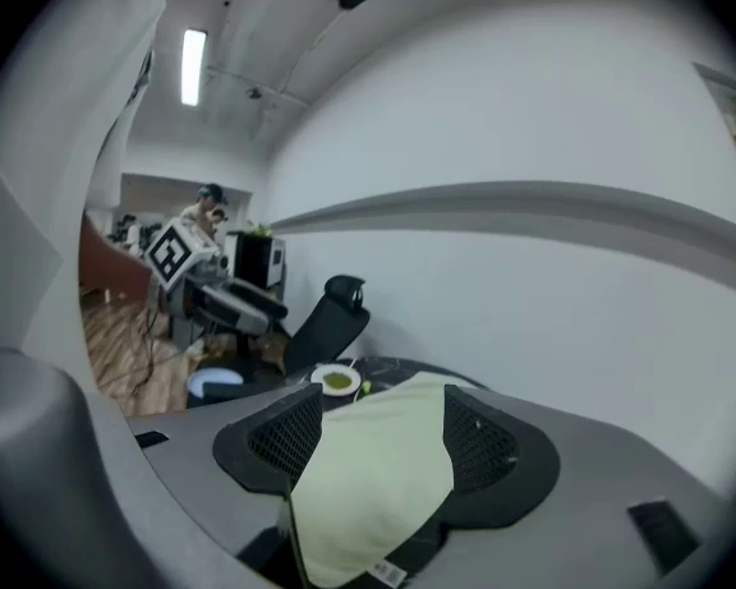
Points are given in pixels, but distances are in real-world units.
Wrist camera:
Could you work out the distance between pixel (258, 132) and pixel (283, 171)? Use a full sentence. In the real scene, pixel (258, 132) and pixel (283, 171) are separated by 62.8 inches, point to point.
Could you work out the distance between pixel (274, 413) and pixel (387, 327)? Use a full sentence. In the real scene, pixel (274, 413) and pixel (387, 327) are separated by 42.6 inches, point to point.
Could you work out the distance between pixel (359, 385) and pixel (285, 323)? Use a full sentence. In the real scene, pixel (359, 385) and pixel (285, 323) are separated by 83.0 inches, point to point.
